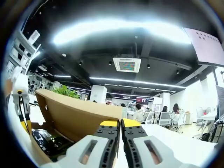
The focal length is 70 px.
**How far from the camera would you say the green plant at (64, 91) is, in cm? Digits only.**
59.9

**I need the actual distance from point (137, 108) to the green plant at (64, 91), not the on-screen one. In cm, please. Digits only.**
256.2

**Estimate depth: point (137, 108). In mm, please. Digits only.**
2659

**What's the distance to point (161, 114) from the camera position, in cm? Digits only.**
223.4

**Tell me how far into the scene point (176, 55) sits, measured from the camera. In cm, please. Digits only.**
192.1

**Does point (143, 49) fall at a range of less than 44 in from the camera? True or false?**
False.

